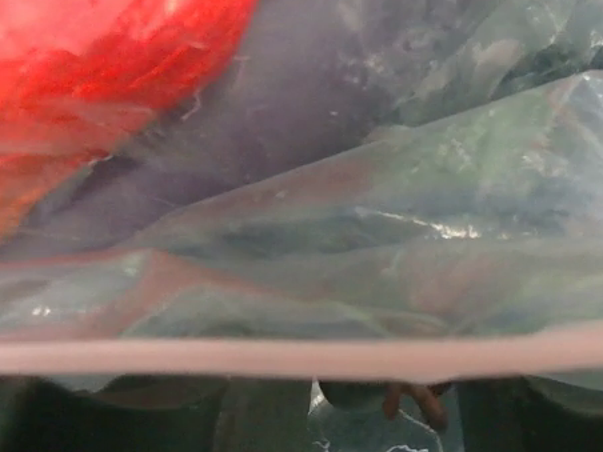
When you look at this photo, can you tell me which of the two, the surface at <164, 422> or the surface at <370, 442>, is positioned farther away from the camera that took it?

the surface at <370, 442>

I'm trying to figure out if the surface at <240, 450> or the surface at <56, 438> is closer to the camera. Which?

the surface at <56, 438>

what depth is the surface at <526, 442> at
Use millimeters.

approx. 46 millimetres

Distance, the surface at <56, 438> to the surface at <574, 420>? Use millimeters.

approx. 34 millimetres

